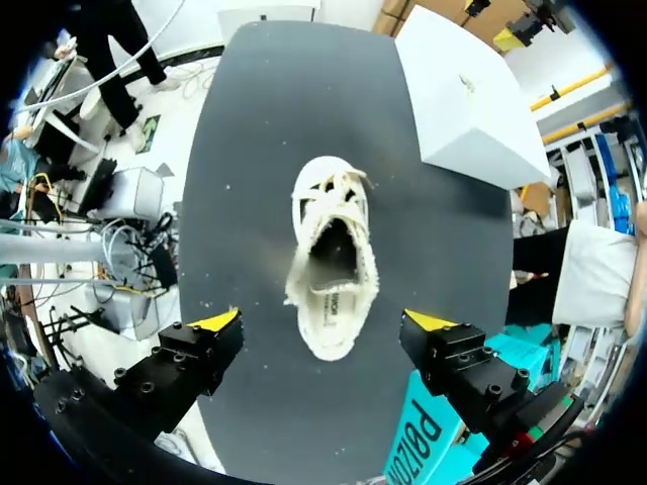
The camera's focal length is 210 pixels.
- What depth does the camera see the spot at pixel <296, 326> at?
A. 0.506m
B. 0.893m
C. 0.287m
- C. 0.287m
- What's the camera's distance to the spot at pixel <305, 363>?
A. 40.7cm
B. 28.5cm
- B. 28.5cm
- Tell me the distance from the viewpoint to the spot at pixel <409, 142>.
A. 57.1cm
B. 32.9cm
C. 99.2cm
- B. 32.9cm
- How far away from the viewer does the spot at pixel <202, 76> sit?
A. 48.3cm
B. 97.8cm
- B. 97.8cm
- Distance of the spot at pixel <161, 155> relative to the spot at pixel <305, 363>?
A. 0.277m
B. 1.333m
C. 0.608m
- B. 1.333m
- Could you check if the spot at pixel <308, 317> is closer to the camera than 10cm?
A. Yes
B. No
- B. No
